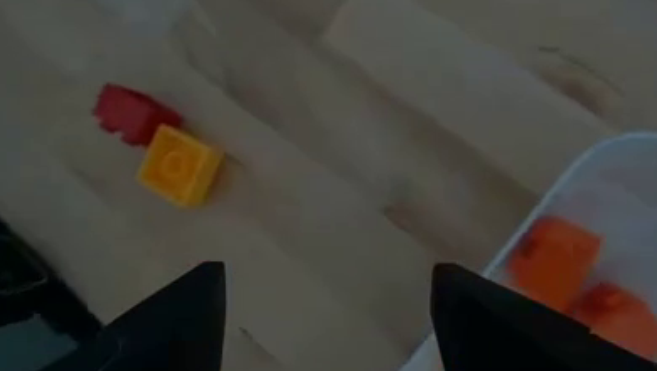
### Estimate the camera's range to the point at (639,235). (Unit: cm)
around 24.2 cm

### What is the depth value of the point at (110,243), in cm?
around 30.8 cm

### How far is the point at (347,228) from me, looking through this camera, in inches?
around 10.8 in

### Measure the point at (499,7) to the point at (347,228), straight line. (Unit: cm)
around 12.5 cm

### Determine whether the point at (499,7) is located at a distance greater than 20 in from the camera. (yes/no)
no

